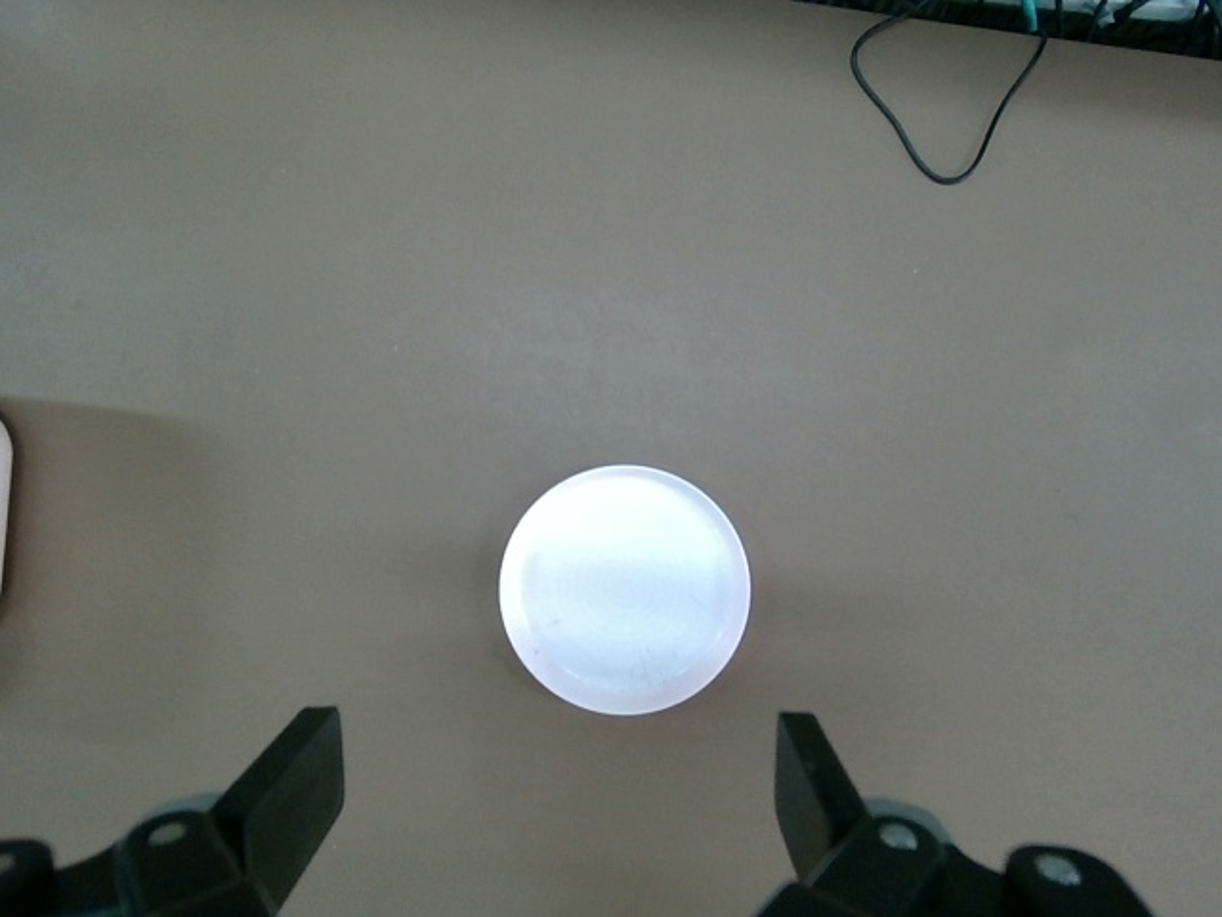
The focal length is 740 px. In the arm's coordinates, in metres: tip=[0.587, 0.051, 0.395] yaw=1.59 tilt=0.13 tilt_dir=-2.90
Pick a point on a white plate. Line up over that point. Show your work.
White plate: pixel (627, 587)
Where the gripper would land: (611, 545)
Offset right in the picture ≈ 0.010 m
Offset up in the picture ≈ -0.032 m
Picture right, in the arm's axes = (cos(yaw), sin(yaw)) = (cos(1.59), sin(1.59)) = (-0.019, 1.000)
Picture up, in the arm's axes = (-sin(yaw), cos(yaw)) = (-1.000, -0.019)
Move = offset right × picture right + offset up × picture up = 0.010 × (-0.019, 1.000) + (-0.032) × (-1.000, -0.019) = (0.032, 0.011) m
New position = tip + move = (0.587, 0.051) + (0.032, 0.011) = (0.619, 0.062) m
Distance to move = √(0.032² + 0.011²) = 0.034 m
Already lined up (within 0.02 m)? 0.034 ≥ 0.02, so no
